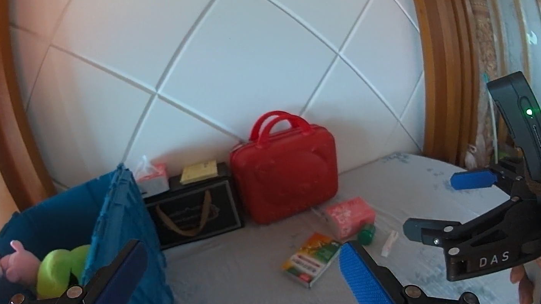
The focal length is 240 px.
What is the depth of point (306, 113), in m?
0.738
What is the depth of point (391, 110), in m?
0.813
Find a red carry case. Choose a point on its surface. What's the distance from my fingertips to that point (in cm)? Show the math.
Where the fingertips would meet: pixel (244, 233), depth ≈ 13.1 cm
Red carry case: pixel (283, 171), depth ≈ 60.1 cm
Forward = object depth − fingertip depth = 60.1 − 13.1 = 47.0 cm
Right of the fingertips ≈ 10.1 cm
Down from the fingertips ≈ -3.6 cm
Distance = √(forward² + right² + down²) = √(47.0² + 10.1² + (-3.6)²) = 48.2 cm
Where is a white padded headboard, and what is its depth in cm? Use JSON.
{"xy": [211, 26], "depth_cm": 56.9}
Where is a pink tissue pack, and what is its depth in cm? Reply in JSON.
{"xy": [350, 215], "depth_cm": 55.7}
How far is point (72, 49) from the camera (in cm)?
48.4
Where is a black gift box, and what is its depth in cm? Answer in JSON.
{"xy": [194, 213], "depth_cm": 63.6}
